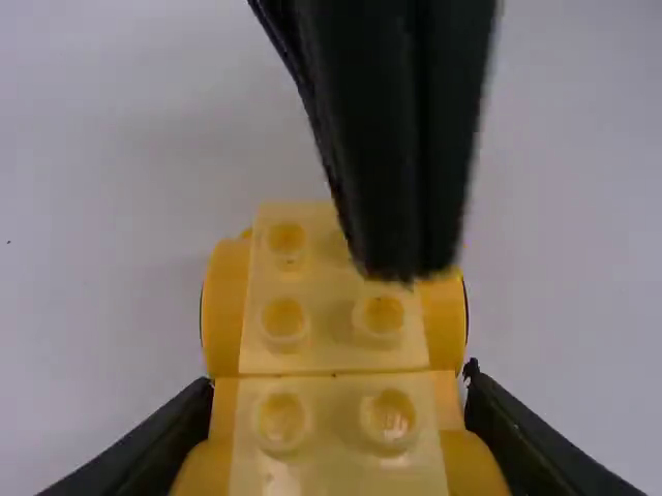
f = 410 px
(1) Give the horizontal offset in the image from the fingertips to the yellow blocks at pixel (329, 346).
Solution: Probably 0.2 cm left.
